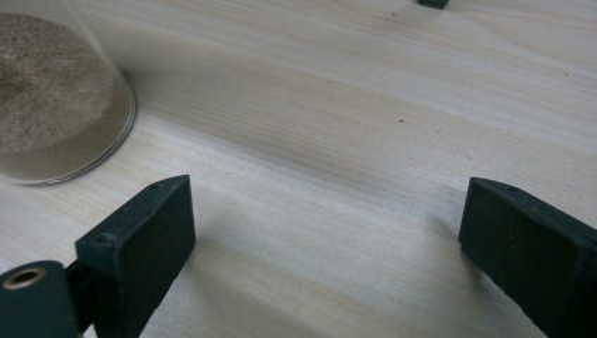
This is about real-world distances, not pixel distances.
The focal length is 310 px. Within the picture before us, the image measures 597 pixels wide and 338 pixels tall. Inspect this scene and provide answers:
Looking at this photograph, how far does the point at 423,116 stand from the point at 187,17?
0.126 m

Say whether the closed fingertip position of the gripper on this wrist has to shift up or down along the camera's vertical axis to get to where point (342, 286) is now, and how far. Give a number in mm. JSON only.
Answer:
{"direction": "down", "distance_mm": 30}

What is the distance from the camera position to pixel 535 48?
0.142m

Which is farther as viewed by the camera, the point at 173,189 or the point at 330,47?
the point at 330,47

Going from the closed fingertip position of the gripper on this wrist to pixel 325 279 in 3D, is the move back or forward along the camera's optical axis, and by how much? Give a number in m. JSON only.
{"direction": "back", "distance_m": 0.018}

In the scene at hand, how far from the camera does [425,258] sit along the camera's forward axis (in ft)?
0.319

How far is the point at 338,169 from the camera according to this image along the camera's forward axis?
113 mm

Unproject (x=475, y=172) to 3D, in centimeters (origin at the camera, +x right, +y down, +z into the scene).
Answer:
(6.5, 0.1, 11.2)

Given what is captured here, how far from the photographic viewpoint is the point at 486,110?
12.5cm

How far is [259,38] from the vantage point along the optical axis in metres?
0.148

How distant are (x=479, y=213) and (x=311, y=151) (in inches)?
2.33

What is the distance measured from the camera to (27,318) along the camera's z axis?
44 millimetres

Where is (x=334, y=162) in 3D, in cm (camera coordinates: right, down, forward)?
(1.4, -0.2, 11.4)

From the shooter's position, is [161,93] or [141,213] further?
[161,93]

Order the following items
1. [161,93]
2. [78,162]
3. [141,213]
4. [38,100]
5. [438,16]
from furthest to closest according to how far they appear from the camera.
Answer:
1. [438,16]
2. [161,93]
3. [78,162]
4. [38,100]
5. [141,213]

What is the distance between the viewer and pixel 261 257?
0.098 m

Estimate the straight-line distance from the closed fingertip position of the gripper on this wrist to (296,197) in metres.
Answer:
0.011

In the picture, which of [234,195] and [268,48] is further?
[268,48]

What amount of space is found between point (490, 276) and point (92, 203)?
0.126 metres

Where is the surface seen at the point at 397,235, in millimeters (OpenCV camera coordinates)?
(33, 22, 101)

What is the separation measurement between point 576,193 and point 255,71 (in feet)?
0.434

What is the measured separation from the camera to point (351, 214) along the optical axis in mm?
104

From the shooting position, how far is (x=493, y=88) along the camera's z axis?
0.429ft

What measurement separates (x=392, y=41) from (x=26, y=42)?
5.36 inches

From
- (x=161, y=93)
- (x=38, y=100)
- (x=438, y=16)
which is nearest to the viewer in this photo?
(x=38, y=100)

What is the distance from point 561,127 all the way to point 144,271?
152 mm

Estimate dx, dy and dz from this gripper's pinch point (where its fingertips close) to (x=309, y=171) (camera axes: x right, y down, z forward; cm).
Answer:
(-0.5, -0.6, 0.1)
